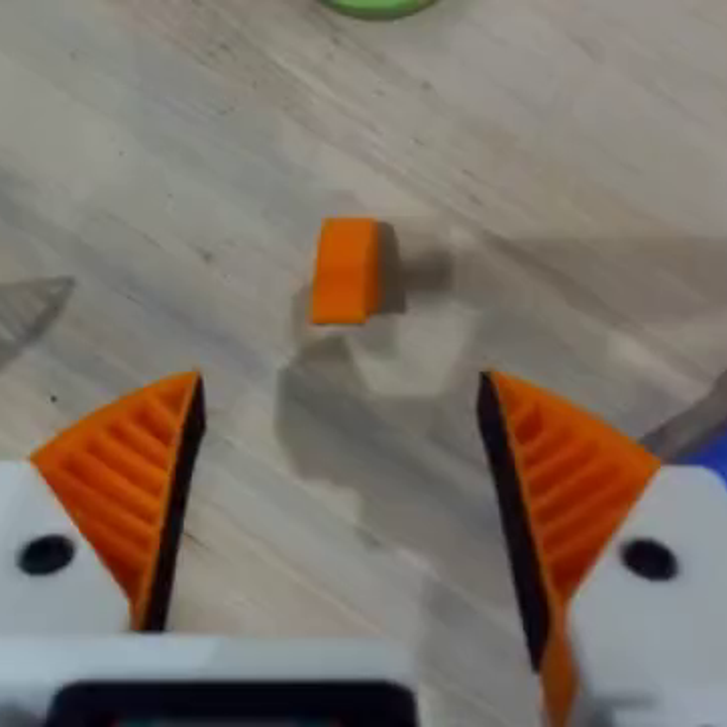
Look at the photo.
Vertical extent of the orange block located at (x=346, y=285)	89 millimeters.
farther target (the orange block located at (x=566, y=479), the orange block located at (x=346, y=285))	The orange block located at (x=346, y=285).
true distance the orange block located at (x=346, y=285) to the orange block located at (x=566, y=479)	133 millimeters.
